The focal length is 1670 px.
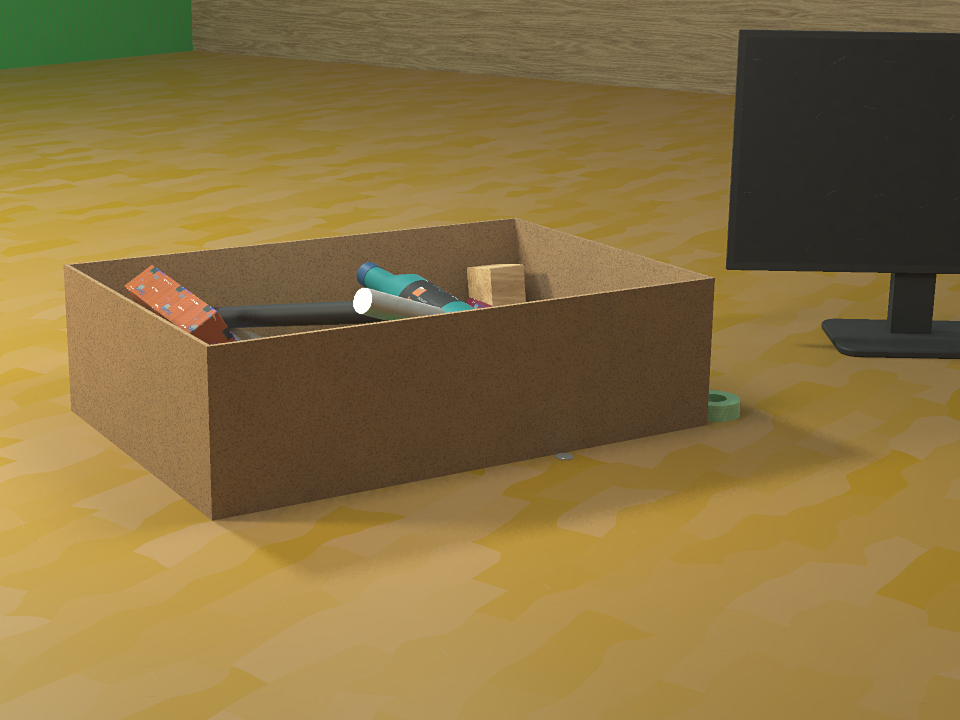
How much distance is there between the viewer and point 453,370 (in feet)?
5.523

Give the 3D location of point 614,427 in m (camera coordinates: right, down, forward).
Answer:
(0.146, 0.073, 1.814)

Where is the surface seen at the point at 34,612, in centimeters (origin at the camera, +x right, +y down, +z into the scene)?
(-36.5, 20.7, 137.2)

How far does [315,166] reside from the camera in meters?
3.620

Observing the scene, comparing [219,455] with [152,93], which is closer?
[219,455]

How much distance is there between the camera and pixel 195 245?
2.797 metres

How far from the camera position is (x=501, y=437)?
5.693ft

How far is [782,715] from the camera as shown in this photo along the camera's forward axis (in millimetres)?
1218

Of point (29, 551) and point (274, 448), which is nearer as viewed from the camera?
point (29, 551)

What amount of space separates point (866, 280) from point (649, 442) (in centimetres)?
92.2

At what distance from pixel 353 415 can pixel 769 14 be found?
11.812ft

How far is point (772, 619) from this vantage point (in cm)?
138.0

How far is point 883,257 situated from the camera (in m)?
2.219

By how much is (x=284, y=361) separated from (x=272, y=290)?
43.3 cm

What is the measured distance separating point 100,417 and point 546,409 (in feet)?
1.593

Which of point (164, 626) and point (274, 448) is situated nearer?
point (164, 626)

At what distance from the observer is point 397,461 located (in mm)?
1673
